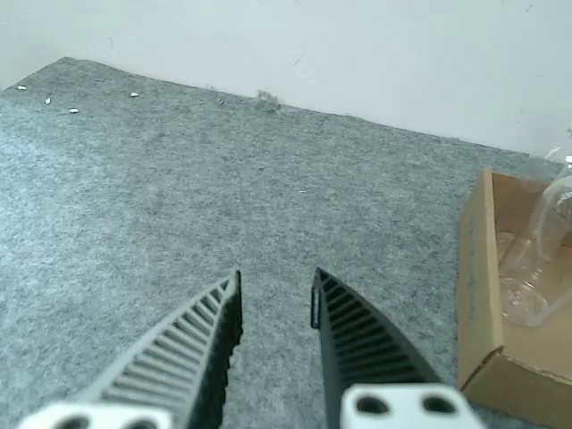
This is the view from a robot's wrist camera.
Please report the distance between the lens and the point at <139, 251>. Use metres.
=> Approx. 0.299 metres
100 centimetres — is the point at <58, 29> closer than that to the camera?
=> Yes
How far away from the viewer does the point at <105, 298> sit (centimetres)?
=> Approx. 26.5 centimetres
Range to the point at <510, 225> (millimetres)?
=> Approx. 328 millimetres
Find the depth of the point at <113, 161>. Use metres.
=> Approx. 0.385 metres
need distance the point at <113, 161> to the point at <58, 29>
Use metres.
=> Approx. 0.289 metres
